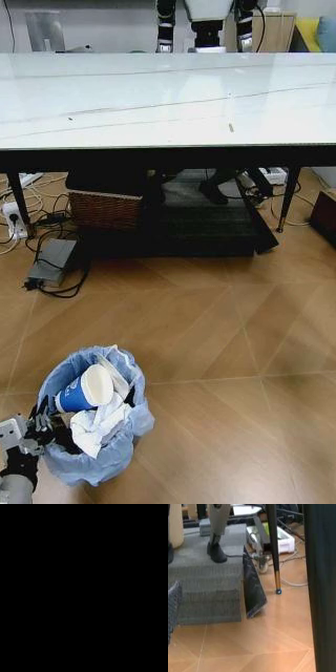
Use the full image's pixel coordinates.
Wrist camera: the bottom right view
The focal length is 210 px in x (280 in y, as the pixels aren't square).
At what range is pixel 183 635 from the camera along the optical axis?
32.41 inches

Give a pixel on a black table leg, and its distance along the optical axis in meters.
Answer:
(322, 572), 0.253 meters

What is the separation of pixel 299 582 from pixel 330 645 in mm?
841

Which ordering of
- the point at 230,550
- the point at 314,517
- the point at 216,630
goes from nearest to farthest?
1. the point at 314,517
2. the point at 216,630
3. the point at 230,550

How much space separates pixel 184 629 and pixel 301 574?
67.4 centimetres

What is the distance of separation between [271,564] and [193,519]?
85.3cm

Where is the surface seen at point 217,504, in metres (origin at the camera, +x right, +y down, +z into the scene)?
(-0.152, -0.276, 0.906)

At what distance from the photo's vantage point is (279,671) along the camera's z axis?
2.158 ft

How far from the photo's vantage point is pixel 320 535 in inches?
9.58

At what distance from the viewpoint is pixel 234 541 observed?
4.317ft

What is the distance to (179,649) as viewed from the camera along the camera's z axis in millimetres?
763

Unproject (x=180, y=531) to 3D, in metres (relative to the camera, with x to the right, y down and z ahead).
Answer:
(-0.454, -0.268, 1.296)

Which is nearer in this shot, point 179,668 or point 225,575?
point 179,668

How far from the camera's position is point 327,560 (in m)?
0.250

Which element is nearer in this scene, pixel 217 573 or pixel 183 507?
pixel 217 573

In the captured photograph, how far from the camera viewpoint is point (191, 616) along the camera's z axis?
87.1cm

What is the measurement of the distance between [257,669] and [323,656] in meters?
0.414

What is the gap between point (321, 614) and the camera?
0.268 metres
